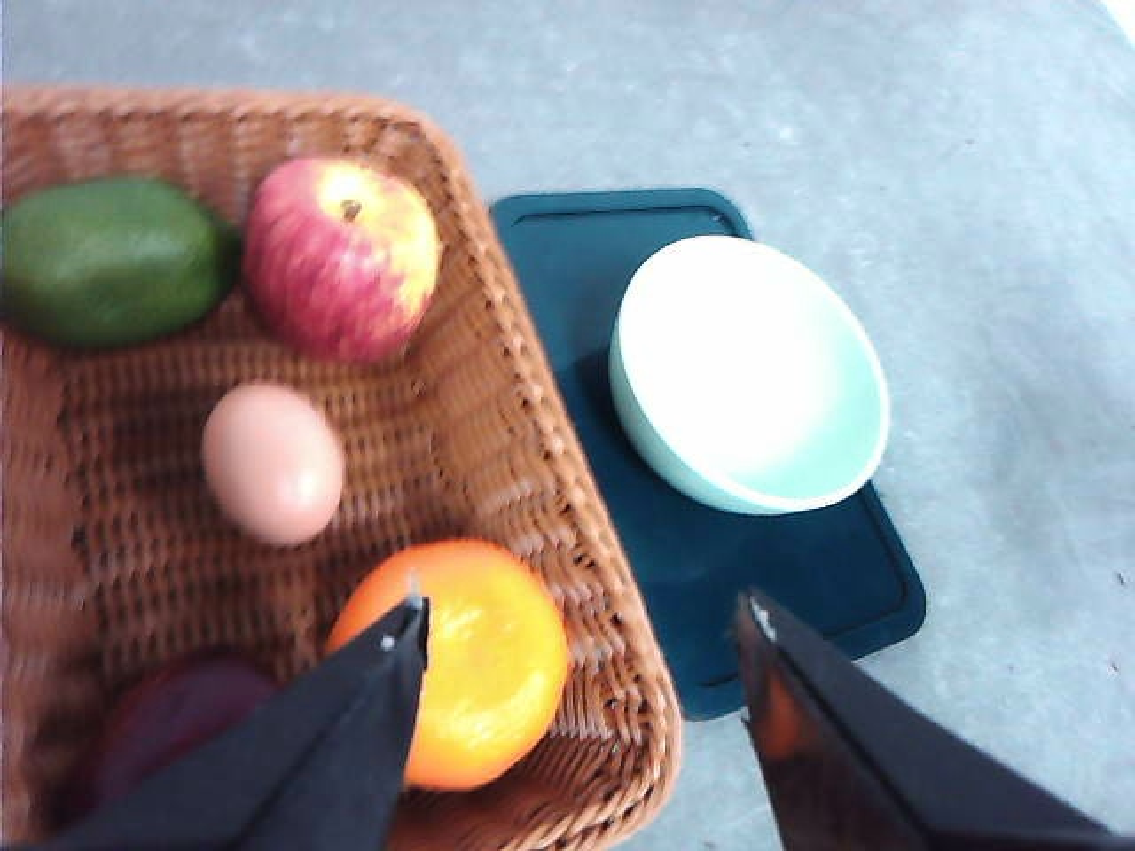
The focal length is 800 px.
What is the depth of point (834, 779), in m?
0.088
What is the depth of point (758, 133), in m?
0.537
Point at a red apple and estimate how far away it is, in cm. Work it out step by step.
Location: (341, 238)
Opposite edges: (328, 358), (353, 161)
Span in pixels = √((353 − 328)² + (358 − 161)²) = 199 px
True span ≈ 7.6 cm
Depth = focal length × true span ÷ span in pixels = 800 × 7.6 ÷ 199 = 30.6 cm
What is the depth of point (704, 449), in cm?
40.1
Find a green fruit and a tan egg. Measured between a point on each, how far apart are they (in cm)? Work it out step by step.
Green fruit: pixel (116, 261), depth ≈ 26.8 cm
Tan egg: pixel (273, 461), depth ≈ 27.1 cm
Gap in the image plane ≈ 8.4 cm
Depth gap = 27.1 − 26.8 = 0.3 cm
Distance = √(gap in the image plane² + depth gap²) = √(8.4² + 0.3²) = 8.4 cm
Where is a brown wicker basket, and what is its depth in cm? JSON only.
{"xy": [128, 575], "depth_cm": 27.5}
